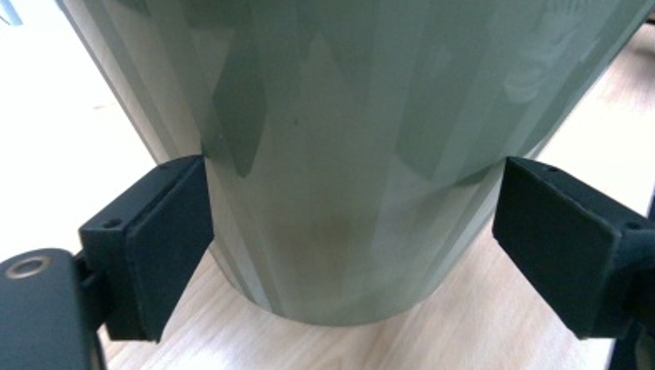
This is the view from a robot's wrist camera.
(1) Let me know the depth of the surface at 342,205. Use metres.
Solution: 0.106
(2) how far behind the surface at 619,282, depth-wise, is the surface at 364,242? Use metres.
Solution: 0.055
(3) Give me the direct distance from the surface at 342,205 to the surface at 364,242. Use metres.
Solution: 0.023
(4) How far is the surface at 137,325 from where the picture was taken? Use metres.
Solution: 0.071
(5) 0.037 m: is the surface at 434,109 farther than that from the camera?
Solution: yes
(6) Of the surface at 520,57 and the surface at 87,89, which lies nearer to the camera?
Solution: surface at 520,57
